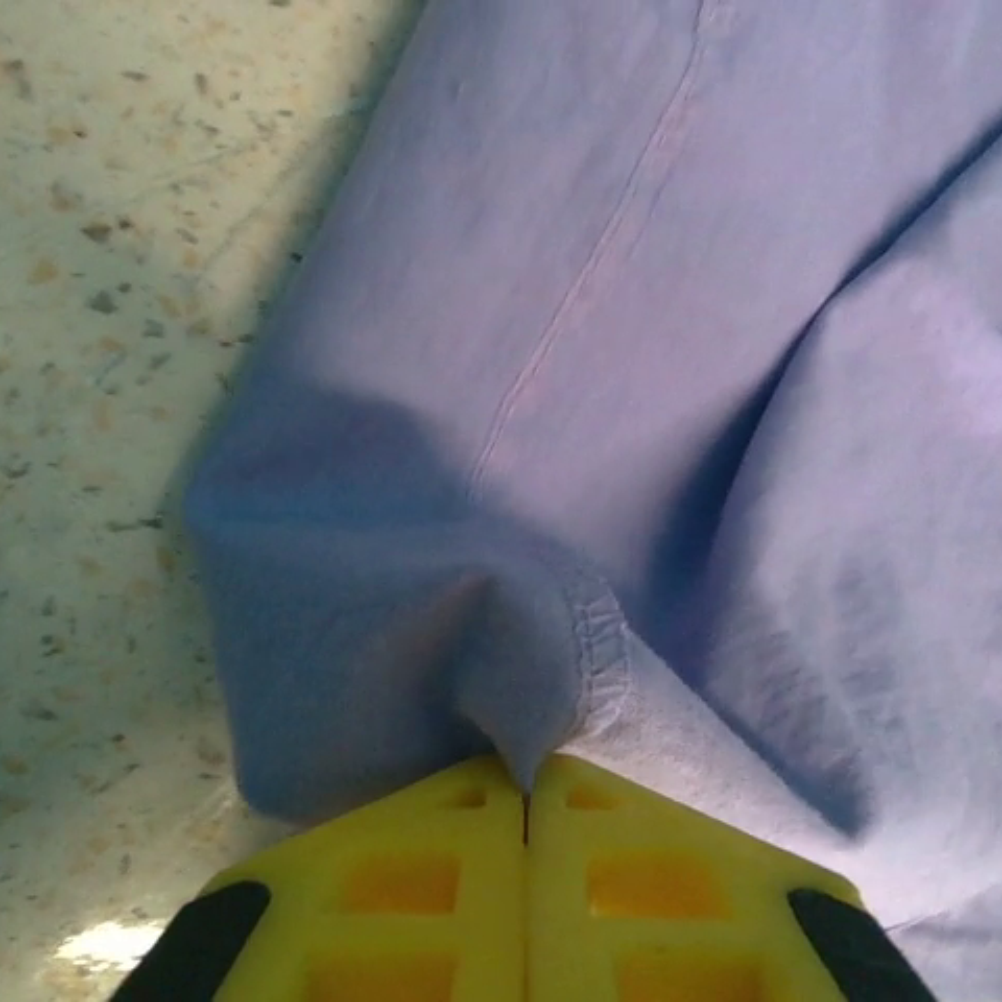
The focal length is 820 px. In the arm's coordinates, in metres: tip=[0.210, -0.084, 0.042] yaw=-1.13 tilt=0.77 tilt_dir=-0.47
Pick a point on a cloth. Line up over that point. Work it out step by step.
Cloth: pixel (698, 428)
Spot straight below the gripper: (398, 731)
Gap right in the image ≈ 0.060 m
Gap up in the image ≈ 0.046 m
Image right, in the arm's axes = (cos(yaw), sin(yaw)) = (cos(-1.13), sin(-1.13)) = (0.427, -0.904)
Image up, in the arm's axes = (-sin(yaw), cos(yaw)) = (0.904, 0.427)
Move = gap right × image right + gap up × image up = 0.060 × (0.427, -0.904) + 0.046 × (0.904, 0.427) = (0.067, -0.035) m
Target = tip + move = (0.210, -0.084) + (0.067, -0.035) = (0.277, -0.119) m
Distance to move = √(0.067² + (-0.035)²) = 0.076 m
Lined up to begin with (within 0.02 m)? 0.076 ≥ 0.02, so no
